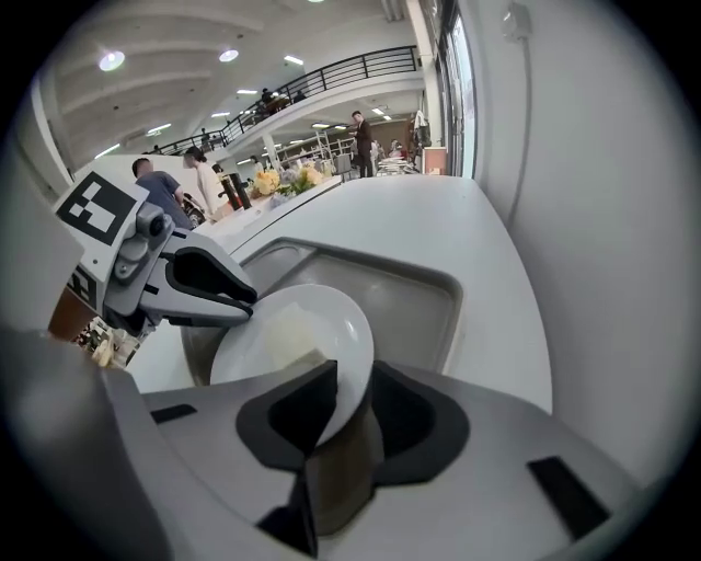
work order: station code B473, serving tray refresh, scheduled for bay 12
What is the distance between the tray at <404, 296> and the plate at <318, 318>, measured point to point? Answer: 9.0 cm
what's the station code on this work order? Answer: the station code is B473.
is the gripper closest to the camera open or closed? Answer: slightly open
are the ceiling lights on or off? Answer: they're on
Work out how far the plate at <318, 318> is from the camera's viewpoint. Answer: 15.3 cm
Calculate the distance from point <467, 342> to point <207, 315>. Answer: 23.9 cm
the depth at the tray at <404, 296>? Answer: 16.6 cm
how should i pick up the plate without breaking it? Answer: grip it gently by the rim and keep it level as you lift.
